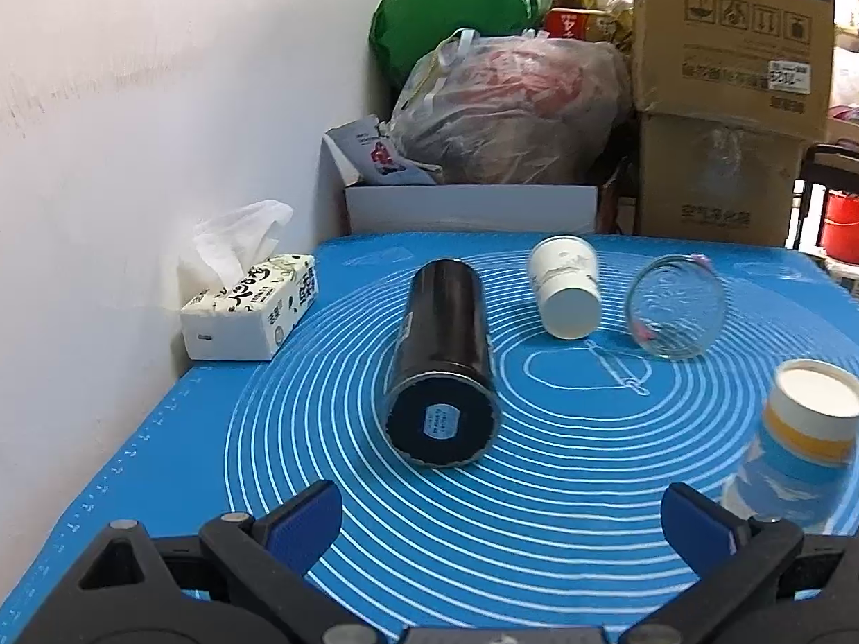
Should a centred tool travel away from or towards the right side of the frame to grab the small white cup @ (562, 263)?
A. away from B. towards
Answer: B
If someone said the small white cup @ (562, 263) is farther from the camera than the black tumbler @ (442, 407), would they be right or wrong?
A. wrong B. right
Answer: B
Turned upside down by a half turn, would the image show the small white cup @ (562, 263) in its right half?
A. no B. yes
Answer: A
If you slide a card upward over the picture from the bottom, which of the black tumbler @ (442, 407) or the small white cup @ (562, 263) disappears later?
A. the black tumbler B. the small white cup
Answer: B
